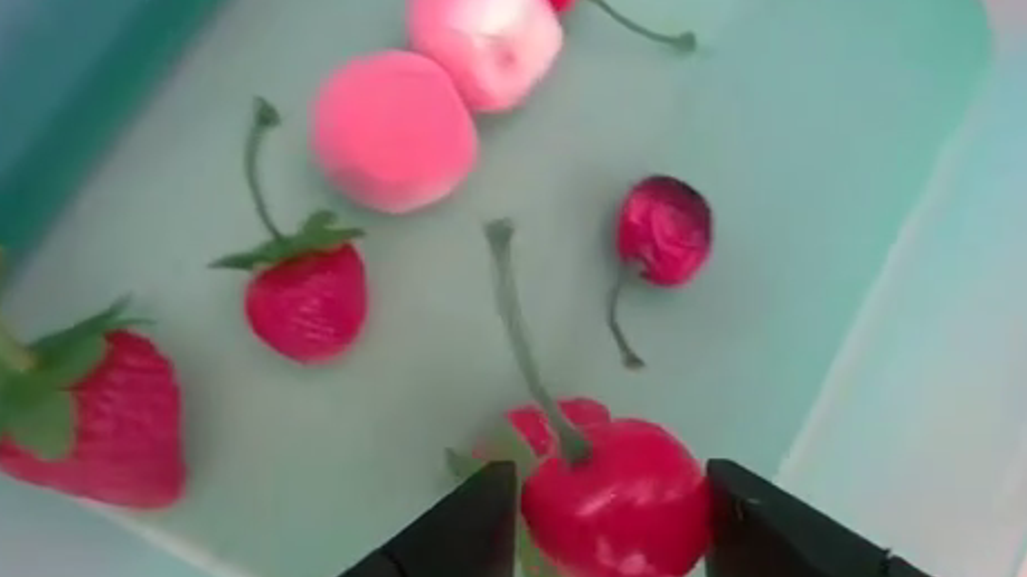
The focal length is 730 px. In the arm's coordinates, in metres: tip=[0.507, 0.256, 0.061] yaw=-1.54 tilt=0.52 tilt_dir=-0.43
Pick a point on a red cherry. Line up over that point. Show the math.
Red cherry: at (618, 502)
Going straight down, the gripper lands at: (612, 495)
Gap right in the picture ≈ -0.003 m
Gap up in the picture ≈ 0.000 m
Picture right, in the arm's axes = (cos(yaw), sin(yaw)) = (cos(-1.54), sin(-1.54)) = (0.031, -1.000)
Picture up, in the arm's axes = (-sin(yaw), cos(yaw)) = (1.000, 0.031)
Move = gap right × picture right + gap up × picture up = -0.003 × (0.031, -1.000) + 0.000 × (1.000, 0.031) = (0.000, 0.003) m
Goal = tip + move = (0.507, 0.256) + (0.000, 0.003) = (0.507, 0.259) m
Distance to move = √(0.000² + 0.003²) = 0.003 m
Lined up before the move (within 0.02 m)? 0.003 < 0.02, so yes
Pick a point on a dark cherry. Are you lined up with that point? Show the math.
Dark cherry: at (663, 229)
Going straight down, the gripper lands at: (612, 495)
Gap right in the picture ≈ 0.028 m
Gap up in the picture ≈ 0.056 m
Picture right, in the arm's axes = (cos(yaw), sin(yaw)) = (cos(-1.54), sin(-1.54)) = (0.031, -1.000)
Picture up, in the arm's axes = (-sin(yaw), cos(yaw)) = (1.000, 0.031)
Move = gap right × picture right + gap up × picture up = 0.028 × (0.031, -1.000) + 0.056 × (1.000, 0.031) = (0.057, -0.026) m
Goal = tip + move = (0.507, 0.256) + (0.057, -0.026) = (0.564, 0.230) m
Distance to move = √(0.057² + (-0.026)²) = 0.063 m
Lined up (within 0.02 m)? 0.063 ≥ 0.02, so no
